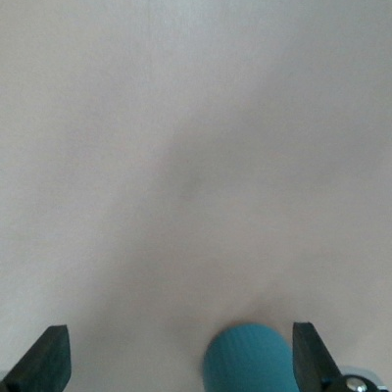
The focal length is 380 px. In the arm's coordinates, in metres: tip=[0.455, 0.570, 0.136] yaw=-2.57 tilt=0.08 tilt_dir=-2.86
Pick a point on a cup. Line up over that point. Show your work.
Cup: at (248, 375)
Going straight down, the gripper lands at: (176, 244)
Error right in the image: about 0.042 m
Error up in the image: about -0.065 m
Image right, in the arm's axes = (cos(yaw), sin(yaw)) = (cos(-2.57), sin(-2.57)) = (-0.841, -0.541)
Image up, in the arm's axes = (-sin(yaw), cos(yaw)) = (0.541, -0.841)
Move = error right * image right + error up * image up = 0.042 * (-0.841, -0.541) + (-0.065) * (0.541, -0.841) = (-0.070, 0.032) m
Target = tip + move = (0.455, 0.570) + (-0.070, 0.032) = (0.385, 0.602) m
Distance to move = sqrt((-0.070)^2 + 0.032^2) = 0.077 m
Already lined up (within 0.02 m)? 0.077 >= 0.02, so no
